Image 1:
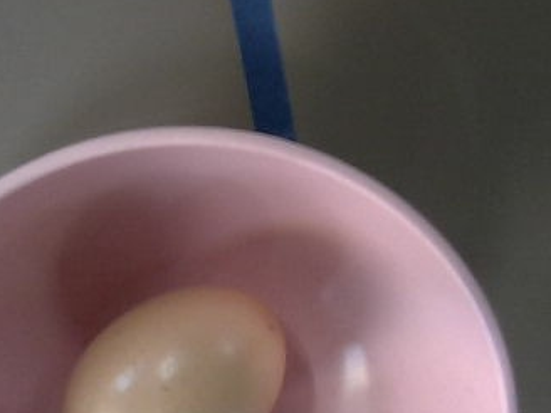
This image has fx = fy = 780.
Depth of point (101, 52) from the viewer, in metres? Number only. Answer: 0.193
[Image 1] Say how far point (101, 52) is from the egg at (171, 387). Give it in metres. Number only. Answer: 0.084
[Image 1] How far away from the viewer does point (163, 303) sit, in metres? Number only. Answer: 0.181
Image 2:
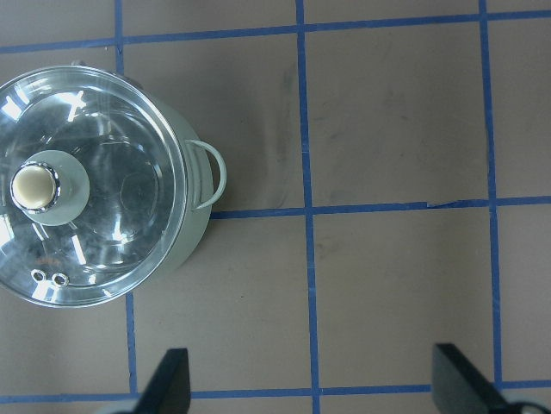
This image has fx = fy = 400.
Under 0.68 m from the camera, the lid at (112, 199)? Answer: yep
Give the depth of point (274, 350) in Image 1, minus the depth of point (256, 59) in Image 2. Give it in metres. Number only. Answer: -0.339
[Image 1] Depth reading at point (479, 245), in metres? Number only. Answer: 0.212
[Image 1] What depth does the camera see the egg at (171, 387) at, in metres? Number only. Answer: 0.174
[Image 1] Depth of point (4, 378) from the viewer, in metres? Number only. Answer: 0.185
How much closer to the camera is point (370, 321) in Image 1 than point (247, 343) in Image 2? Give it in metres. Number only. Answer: 0.343
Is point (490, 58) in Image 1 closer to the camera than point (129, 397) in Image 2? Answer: yep
